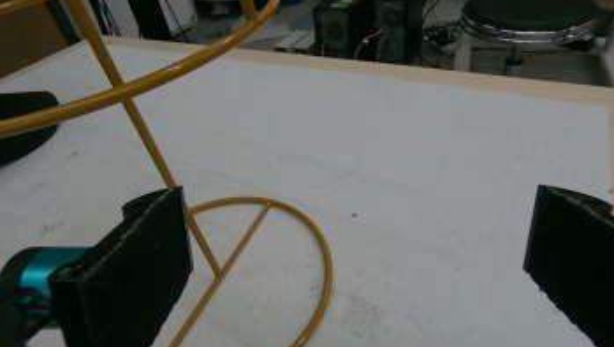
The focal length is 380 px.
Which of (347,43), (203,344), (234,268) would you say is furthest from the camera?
(347,43)

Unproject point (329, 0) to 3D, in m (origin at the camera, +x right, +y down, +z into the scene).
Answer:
(0.097, -0.716, 1.599)

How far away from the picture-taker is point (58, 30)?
1.54 meters

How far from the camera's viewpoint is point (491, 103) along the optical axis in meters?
0.38

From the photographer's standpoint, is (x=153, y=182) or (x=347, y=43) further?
(x=347, y=43)

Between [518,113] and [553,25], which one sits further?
[553,25]

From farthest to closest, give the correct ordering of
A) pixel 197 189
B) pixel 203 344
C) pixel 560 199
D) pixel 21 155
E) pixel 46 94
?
pixel 46 94 > pixel 21 155 > pixel 197 189 > pixel 203 344 > pixel 560 199

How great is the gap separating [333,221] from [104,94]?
0.21m

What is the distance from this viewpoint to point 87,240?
0.31 metres

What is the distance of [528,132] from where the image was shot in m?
0.34

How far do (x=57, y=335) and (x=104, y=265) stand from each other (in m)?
0.25

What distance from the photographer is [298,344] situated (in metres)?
0.22

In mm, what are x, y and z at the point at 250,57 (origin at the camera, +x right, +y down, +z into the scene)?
(-80, -167, 555)

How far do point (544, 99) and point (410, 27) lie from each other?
1452 millimetres

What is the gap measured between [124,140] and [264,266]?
0.834 ft

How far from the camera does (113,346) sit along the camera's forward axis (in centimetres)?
6.1

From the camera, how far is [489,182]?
0.30 meters

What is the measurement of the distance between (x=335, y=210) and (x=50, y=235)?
0.791 feet

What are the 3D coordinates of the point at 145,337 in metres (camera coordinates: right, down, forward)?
(-0.030, 0.030, 0.071)

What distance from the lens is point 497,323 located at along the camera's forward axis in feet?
0.70

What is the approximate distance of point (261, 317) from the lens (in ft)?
0.78

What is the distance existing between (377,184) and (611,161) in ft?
0.62

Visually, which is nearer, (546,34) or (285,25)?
(546,34)
